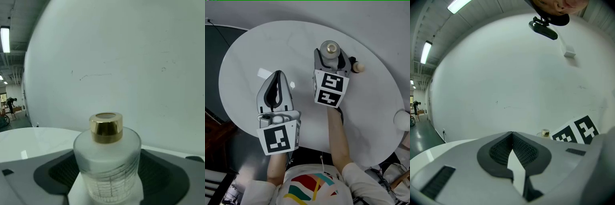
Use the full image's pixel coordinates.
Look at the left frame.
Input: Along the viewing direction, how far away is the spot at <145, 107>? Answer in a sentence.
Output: It's about 0.172 m away.
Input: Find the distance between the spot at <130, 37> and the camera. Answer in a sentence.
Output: It's 0.166 m away.
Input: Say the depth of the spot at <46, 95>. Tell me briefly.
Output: 0.589 m or so.
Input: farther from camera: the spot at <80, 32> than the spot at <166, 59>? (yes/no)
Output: Yes
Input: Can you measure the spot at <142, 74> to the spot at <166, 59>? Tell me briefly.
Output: Just about 0.058 m.
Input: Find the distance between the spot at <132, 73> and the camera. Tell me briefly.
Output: Estimated at 0.180 m.
